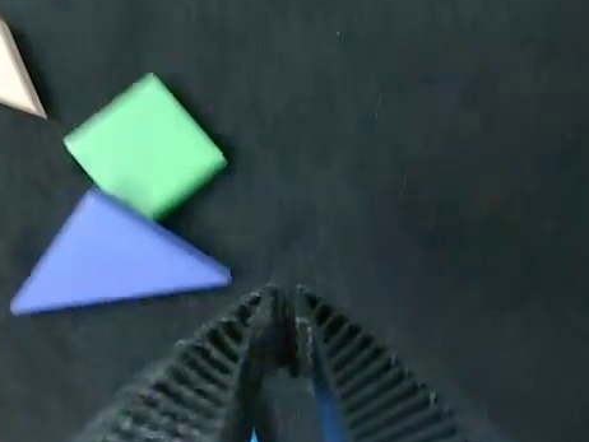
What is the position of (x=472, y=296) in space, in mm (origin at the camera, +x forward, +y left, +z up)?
(180, -56, -24)

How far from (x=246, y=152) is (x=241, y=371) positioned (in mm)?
100

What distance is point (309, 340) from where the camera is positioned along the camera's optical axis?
118 mm

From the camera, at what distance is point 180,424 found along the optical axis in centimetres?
9.1

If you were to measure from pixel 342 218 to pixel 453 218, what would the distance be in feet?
0.12

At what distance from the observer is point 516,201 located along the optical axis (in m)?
0.18

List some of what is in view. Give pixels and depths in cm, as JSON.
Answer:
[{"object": "purple triangle", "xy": [114, 260], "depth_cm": 17.8}]

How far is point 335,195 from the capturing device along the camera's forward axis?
0.19 meters

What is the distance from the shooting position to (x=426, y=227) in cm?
18.3

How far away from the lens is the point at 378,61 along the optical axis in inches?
7.51

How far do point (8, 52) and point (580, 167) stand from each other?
19.0 centimetres

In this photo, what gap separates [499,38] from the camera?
189 mm

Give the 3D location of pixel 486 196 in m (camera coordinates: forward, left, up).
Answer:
(0.183, -0.062, 0.008)

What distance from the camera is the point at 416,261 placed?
182mm

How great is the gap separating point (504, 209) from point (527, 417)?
2.55 inches

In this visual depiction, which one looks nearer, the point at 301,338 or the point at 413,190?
the point at 301,338

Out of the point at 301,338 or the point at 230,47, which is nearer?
the point at 301,338
